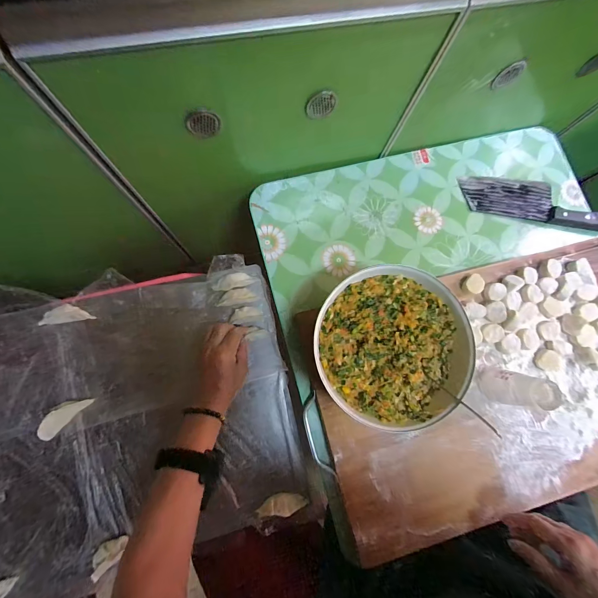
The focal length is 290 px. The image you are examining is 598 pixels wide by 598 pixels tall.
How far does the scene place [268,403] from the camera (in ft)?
1.541

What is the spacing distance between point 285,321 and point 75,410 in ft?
1.121

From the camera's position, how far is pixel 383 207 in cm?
50.3

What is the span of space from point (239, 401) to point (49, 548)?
0.323 metres

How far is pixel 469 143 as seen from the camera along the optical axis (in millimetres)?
541

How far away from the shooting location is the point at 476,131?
73.2 centimetres

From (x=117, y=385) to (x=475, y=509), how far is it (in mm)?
563

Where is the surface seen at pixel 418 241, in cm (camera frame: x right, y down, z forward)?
(20.5, -9.9, 49.5)

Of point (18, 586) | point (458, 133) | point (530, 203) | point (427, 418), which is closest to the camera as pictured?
point (427, 418)

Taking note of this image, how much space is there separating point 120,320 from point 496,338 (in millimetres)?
590

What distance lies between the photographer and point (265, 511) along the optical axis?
42.4 centimetres

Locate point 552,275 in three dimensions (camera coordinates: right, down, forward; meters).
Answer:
(0.419, -0.039, 0.478)

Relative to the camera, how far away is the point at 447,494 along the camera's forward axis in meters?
0.415

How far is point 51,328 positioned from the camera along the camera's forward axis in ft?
1.480

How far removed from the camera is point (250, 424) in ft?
1.522

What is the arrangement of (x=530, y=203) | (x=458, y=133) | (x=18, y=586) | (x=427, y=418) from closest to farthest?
(x=427, y=418), (x=18, y=586), (x=530, y=203), (x=458, y=133)

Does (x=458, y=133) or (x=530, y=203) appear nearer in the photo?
(x=530, y=203)

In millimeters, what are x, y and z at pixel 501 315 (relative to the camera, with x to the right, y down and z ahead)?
(312, 25, 446)

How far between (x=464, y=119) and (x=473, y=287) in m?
0.540

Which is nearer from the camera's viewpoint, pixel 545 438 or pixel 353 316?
pixel 353 316

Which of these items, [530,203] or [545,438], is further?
[530,203]

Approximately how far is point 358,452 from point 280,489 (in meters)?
0.139

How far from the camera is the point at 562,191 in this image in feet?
1.774
